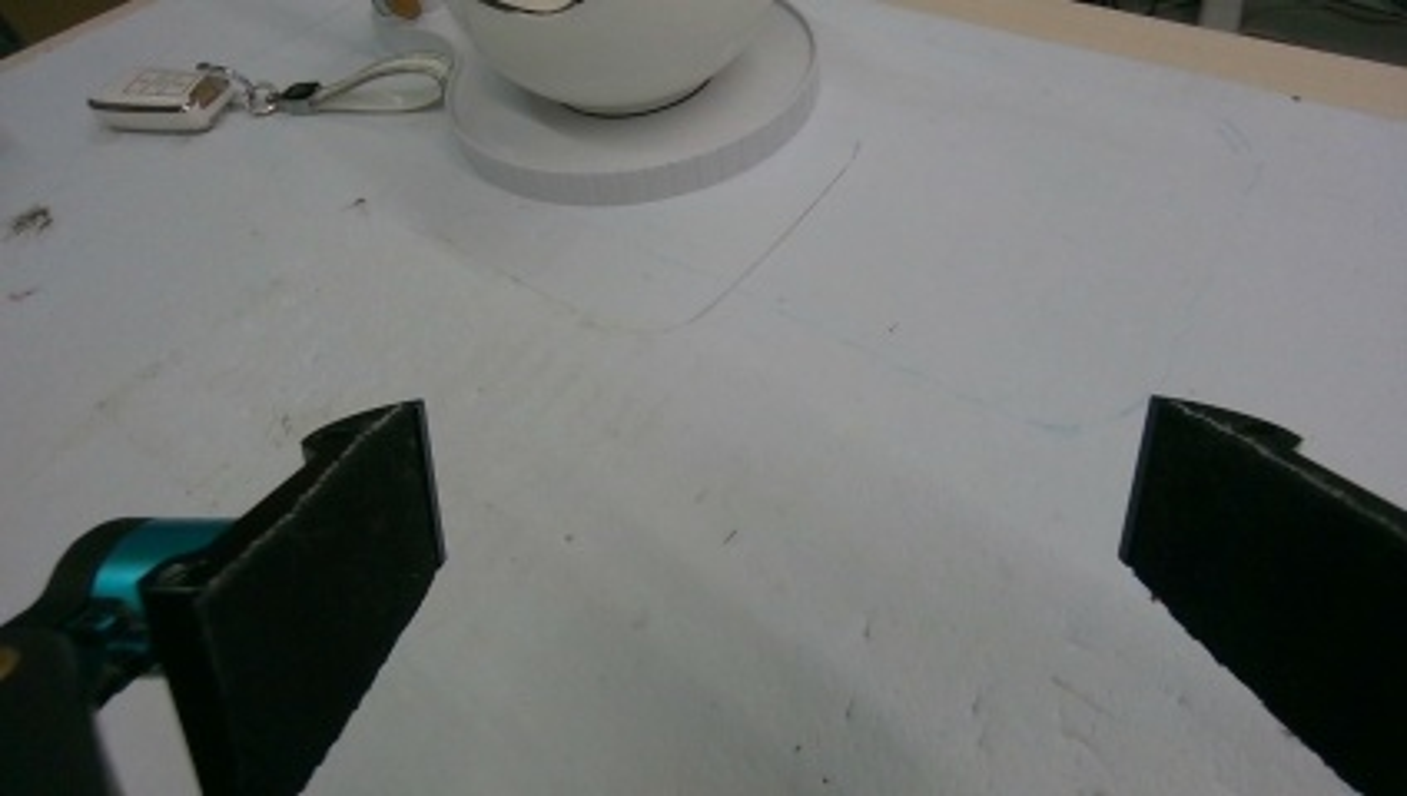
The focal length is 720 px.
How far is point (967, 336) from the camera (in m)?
0.23
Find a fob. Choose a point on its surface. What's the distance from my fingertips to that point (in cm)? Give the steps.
Where the fingertips would meet: at (759, 439), depth ≈ 11.2 cm
Fob: at (167, 101), depth ≈ 34.2 cm
Ahead = object depth − fingertip depth = 34.2 − 11.2 = 23.0 cm
Right of the fingertips ≈ -26.4 cm
Down from the fingertips ≈ -14.8 cm
Straight-line distance = √(ahead² + right² + down²) = √(23.0² + (-26.4)² + (-14.8)²) = 38.0 cm
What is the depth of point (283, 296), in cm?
27.0
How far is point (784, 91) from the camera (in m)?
0.30
